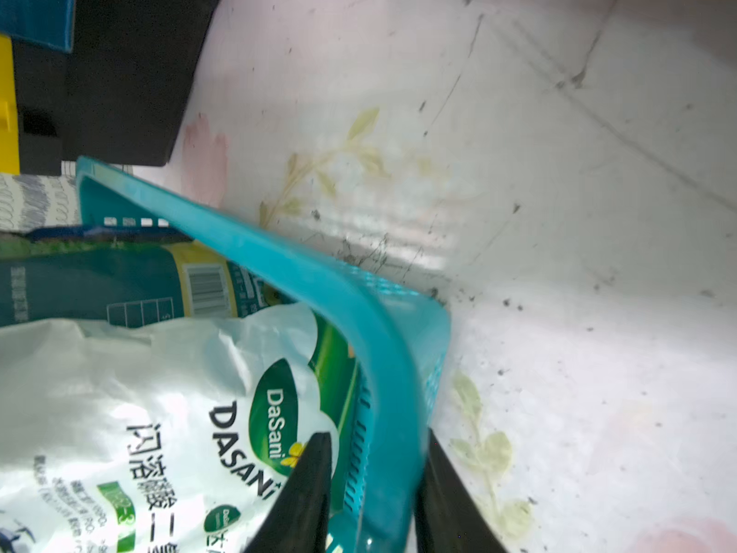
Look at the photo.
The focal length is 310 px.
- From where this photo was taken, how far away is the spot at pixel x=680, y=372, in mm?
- 116 mm
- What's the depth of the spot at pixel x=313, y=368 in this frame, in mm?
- 180 mm
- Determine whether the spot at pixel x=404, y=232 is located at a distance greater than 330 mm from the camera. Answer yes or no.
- No
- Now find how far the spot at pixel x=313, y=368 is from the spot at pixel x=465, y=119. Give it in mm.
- 149 mm
